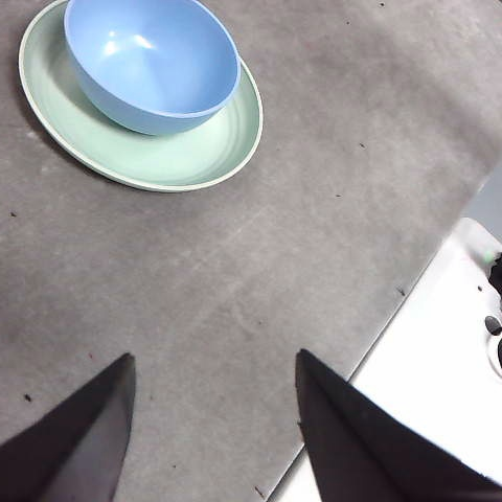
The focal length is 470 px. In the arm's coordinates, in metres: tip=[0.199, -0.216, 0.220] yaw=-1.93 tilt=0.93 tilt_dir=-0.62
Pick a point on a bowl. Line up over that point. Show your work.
Bowl: at (152, 58)
Where the gripper would land: (110, 459)
Error right in the picture ≈ -0.003 m
Error up in the picture ≈ 0.330 m
Picture right, in the arm's axes = (cos(yaw), sin(yaw)) = (cos(-1.93), sin(-1.93)) = (-0.352, -0.936)
Picture up, in the arm's axes = (-sin(yaw), cos(yaw)) = (0.936, -0.352)
Move = error right · picture right + error up · picture up = -0.003 · (-0.352, -0.936) + 0.330 · (0.936, -0.352) = (0.310, -0.113) m
New position = tip + move = (0.199, -0.216) + (0.310, -0.113) = (0.509, -0.329) m
Length of the move = √(0.310² + (-0.113)²) = 0.330 m
Lined up already (within 0.02 m)? 0.330 ≥ 0.02, so no
